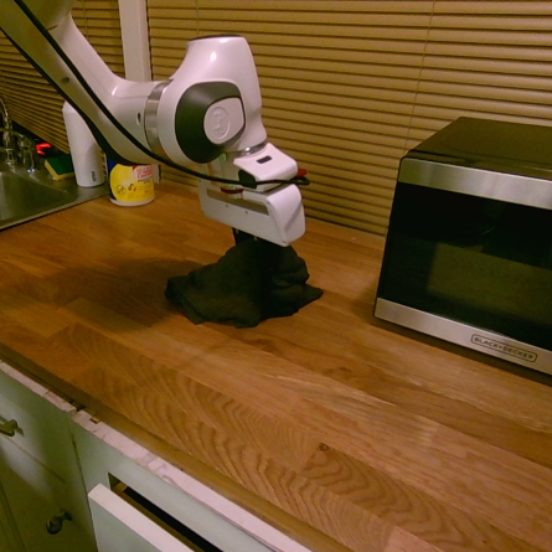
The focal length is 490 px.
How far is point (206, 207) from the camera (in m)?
0.754
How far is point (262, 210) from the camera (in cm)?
64.1
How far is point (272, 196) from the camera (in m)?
0.600
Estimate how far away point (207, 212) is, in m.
0.758
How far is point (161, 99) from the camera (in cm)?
52.2
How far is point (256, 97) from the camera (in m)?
0.595
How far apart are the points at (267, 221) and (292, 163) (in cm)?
7.9
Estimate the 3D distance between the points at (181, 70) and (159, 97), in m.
0.045
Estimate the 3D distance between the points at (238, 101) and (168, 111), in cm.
8.8
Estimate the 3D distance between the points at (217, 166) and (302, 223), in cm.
13.0
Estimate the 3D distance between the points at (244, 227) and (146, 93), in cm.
22.6
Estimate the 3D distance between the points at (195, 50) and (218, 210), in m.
0.231
